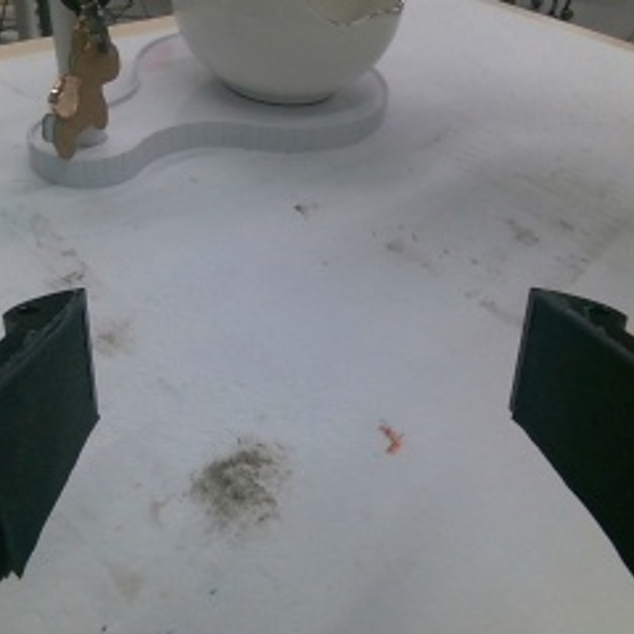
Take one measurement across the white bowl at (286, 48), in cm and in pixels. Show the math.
True size ≈ 11.1 cm
Edges: (191, 51), (384, 51)
Apparent size = 384 − 191 = 193 px
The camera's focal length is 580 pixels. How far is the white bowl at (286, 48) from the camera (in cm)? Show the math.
Depth = focal length × true size / apparent size = 580 × 11.1 / 193 = 33.4 cm
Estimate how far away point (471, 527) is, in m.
0.174
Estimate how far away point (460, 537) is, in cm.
17.1
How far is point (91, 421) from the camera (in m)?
0.103
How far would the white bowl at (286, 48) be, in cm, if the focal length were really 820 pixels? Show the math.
Depth = focal length × true size / apparent size = 820 × 11.1 / 193 = 47.2 cm
